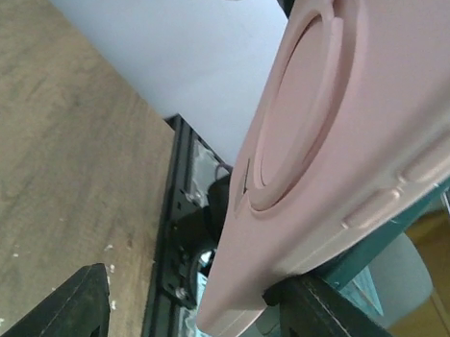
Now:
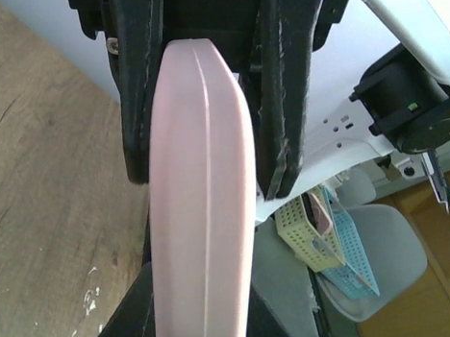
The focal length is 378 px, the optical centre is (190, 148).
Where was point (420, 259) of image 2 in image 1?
[425, 283]
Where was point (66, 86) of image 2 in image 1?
[93, 73]
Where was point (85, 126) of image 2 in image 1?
[108, 112]
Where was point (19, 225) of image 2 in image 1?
[43, 193]
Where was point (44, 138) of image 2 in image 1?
[70, 117]
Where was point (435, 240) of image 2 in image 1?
[437, 273]
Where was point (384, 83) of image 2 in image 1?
moved
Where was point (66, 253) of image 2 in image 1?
[85, 228]
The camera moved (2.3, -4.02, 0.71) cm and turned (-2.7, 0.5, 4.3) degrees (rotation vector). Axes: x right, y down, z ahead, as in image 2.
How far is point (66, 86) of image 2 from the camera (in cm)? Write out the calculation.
Match in image 1: (93, 73)
Lens distortion: small
With the camera's turn undone = (93, 73) rotated by (2.7, -0.5, -4.3) degrees = (82, 62)
Parallax in y = 62 − 86 = -24 px
Pixels from centre = 62 − 148 = -86 px
Depth = (focal length × move down − pixels from centre × move ahead) / parallax = (378 × (-4.02) − (-86) × 0.71) / (-24) = (-1519.56 − (-61.06)) / (-24) = -1458.5 / (-24) = 60.8 cm
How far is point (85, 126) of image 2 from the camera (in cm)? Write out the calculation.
Match in image 1: (108, 112)
Lens distortion: small
With the camera's turn undone = (108, 112) rotated by (2.7, -0.5, -4.3) degrees = (101, 100)
Parallax in y = 100 − 126 = -26 px
Pixels from centre = 100 − 148 = -48 px
Depth = (focal length × move down − pixels from centre × move ahead) / parallax = (378 × (-4.02) − (-48) × 0.71) / (-26) = (-1519.56 − (-34.08)) / (-26) = -1485.48 / (-26) = 57.1 cm
